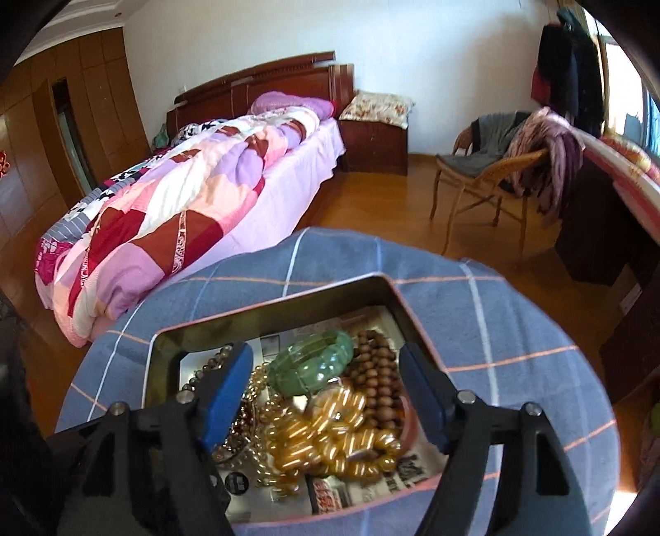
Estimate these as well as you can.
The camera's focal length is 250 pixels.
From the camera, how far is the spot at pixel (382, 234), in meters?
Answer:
1.309 m
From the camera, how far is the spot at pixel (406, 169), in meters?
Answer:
1.774 m
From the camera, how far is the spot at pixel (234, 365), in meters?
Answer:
0.092 m
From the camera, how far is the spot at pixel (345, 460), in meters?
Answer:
0.115 m
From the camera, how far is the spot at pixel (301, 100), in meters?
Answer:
1.510 m
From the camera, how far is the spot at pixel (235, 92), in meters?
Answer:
1.737 m
